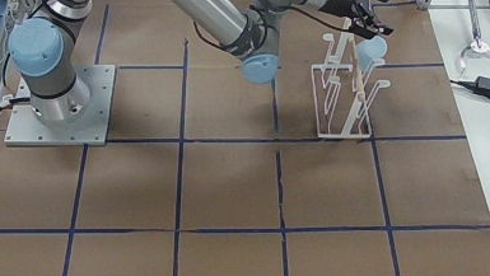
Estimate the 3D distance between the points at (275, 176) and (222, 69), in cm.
36.0
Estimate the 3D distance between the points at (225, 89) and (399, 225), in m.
0.555
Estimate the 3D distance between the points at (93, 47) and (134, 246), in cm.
61.4
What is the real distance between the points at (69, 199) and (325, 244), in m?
0.600
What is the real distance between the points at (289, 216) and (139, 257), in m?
0.350
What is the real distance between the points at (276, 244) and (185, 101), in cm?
45.6
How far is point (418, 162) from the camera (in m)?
1.145
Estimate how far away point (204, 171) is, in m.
1.141
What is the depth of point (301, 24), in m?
1.377
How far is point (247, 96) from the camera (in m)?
1.251
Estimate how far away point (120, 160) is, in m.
1.155
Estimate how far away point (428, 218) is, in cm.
107.0
